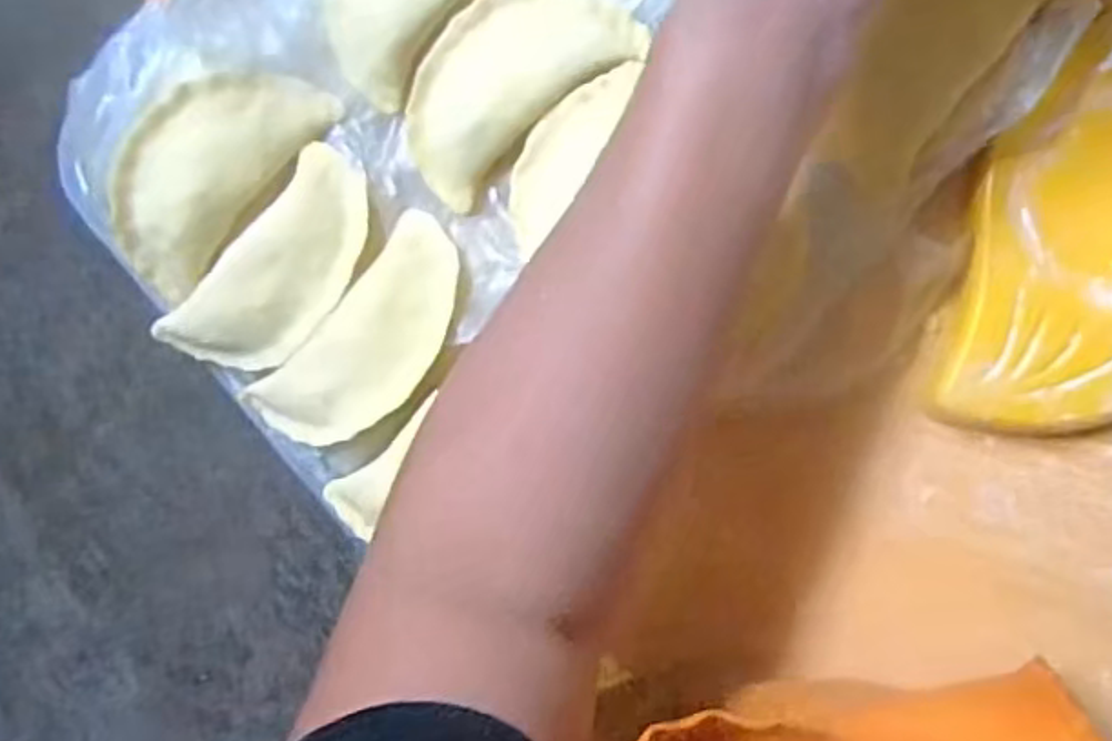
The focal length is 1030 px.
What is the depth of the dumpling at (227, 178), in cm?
43.2
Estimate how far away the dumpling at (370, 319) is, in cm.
42.8
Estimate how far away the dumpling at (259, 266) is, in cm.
43.2
